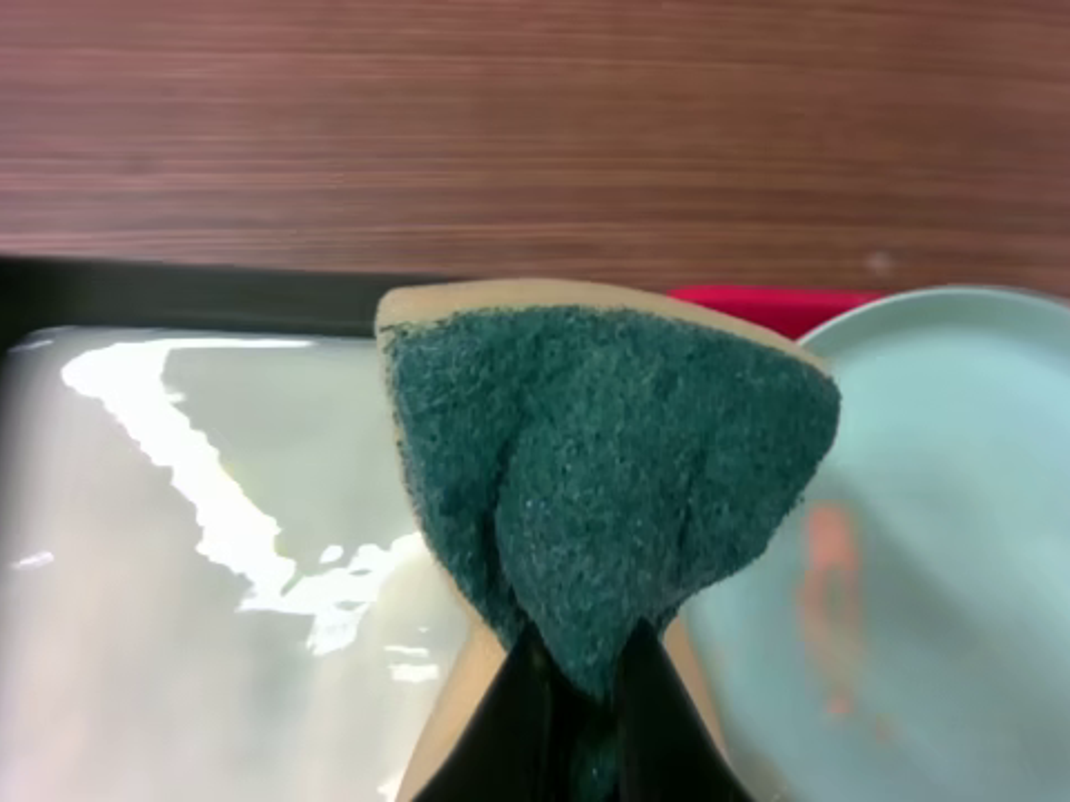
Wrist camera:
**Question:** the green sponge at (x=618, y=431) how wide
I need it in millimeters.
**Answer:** Around 40 millimeters across.

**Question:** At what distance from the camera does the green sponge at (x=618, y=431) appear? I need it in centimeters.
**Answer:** Roughly 8.0 centimeters.

